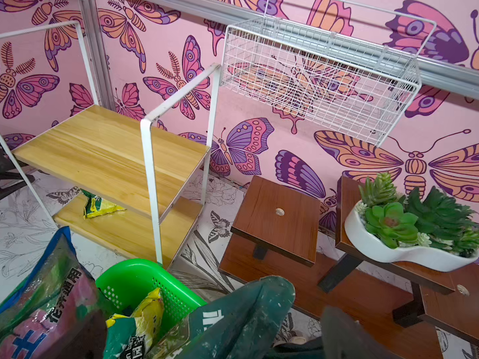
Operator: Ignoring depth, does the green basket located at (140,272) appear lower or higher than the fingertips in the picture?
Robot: Higher
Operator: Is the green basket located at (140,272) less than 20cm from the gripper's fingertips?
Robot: No
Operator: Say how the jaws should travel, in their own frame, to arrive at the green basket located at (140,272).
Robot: 13.7cm left, 20.5cm down, 23.6cm forward
